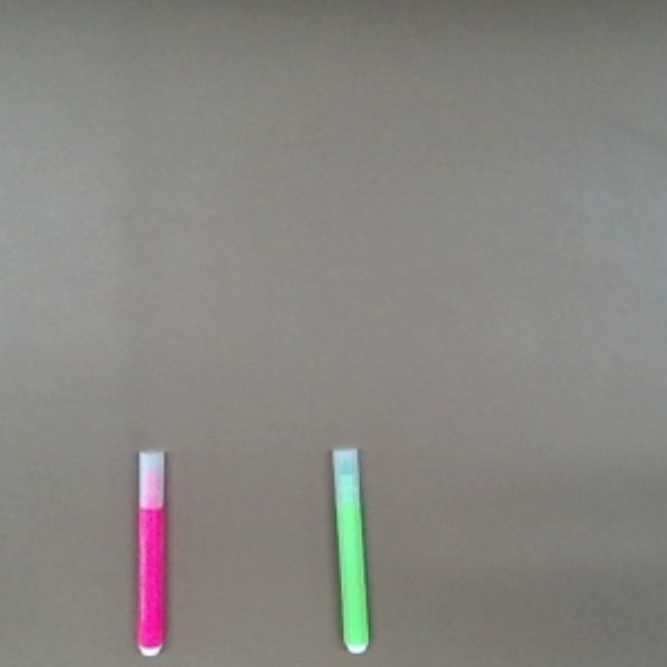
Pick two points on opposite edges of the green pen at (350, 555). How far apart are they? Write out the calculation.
Real size ≈ 13.2 cm
Endpoints: (344, 450), (357, 652)
Size in the image = sqrt((357 - 344)^2 + (652 - 450)^2) = 202 px
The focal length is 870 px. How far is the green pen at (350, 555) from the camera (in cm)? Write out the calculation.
Depth = focal length * real size / size in the image = 870 * 13.2 / 202 = 56.9 cm
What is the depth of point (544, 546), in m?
0.563
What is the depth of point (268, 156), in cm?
54.7
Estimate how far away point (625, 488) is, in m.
0.560
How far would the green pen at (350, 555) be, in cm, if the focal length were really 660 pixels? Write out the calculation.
Depth = focal length * real size / size in the image = 660 * 13.2 / 202 = 43.1 cm
